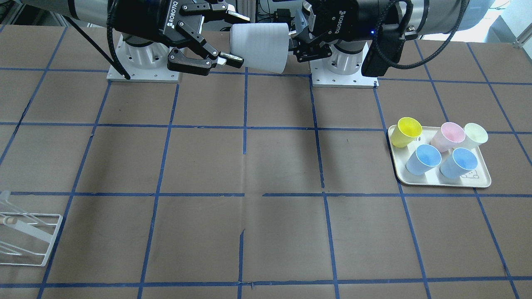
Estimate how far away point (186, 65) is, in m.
0.403
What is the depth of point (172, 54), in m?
0.405
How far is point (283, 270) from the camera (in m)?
0.751
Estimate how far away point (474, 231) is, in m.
0.829
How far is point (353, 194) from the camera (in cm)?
86.7
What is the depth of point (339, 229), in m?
0.814
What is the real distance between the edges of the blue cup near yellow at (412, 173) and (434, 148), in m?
0.099
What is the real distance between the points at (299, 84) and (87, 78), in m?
0.770
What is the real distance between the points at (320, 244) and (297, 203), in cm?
13.0
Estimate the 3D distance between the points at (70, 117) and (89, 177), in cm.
24.1
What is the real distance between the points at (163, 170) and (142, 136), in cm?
15.3
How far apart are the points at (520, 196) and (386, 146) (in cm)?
42.0
